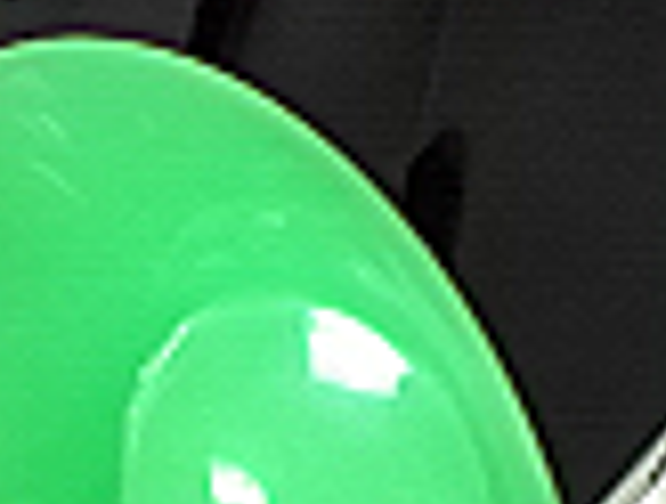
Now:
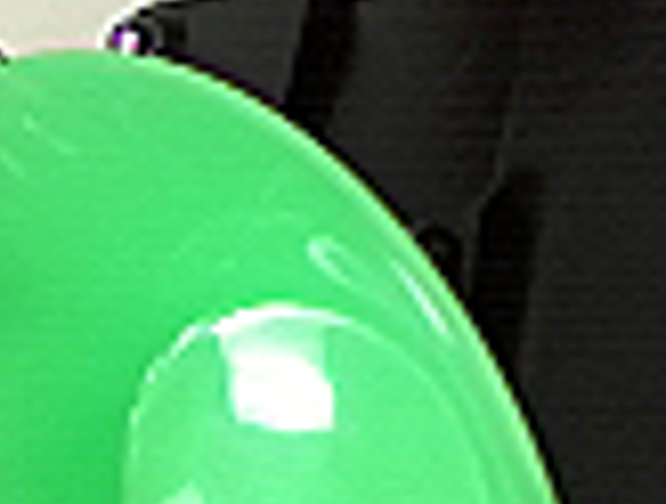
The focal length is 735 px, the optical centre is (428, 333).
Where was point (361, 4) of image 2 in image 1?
out of view
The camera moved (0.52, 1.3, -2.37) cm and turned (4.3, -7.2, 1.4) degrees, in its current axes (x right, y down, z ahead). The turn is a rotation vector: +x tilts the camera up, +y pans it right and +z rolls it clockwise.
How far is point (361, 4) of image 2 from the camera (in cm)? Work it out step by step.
In image 1: out of view, so can't triangulate
Depth by eye ≈ 62.3 cm
